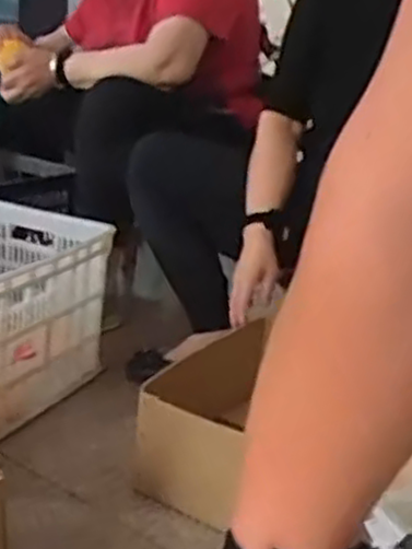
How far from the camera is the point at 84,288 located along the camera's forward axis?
1248 mm

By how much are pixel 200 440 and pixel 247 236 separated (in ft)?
1.35

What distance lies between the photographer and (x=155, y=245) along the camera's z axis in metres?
1.45

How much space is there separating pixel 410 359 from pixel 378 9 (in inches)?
46.57

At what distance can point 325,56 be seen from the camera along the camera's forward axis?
4.603 feet

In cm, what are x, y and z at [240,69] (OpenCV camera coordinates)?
(6.1, -40.0, 165.7)

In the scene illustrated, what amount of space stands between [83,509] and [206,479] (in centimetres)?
17.3

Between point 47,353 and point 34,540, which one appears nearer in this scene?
point 34,540

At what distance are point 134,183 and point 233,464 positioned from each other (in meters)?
0.63

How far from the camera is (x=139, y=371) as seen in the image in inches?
53.05

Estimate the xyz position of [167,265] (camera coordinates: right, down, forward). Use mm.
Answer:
(-74, -14, 1461)

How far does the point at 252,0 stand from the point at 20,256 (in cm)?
66.8

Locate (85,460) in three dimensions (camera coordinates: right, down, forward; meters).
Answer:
(-0.179, 0.278, 1.110)

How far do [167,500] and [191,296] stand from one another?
1.731 feet

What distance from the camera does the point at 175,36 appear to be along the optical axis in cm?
150.1

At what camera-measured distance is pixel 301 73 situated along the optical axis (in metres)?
1.41

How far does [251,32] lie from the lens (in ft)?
5.40

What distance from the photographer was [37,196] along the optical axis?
1.60m

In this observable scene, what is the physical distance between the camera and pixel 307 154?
138.4 cm
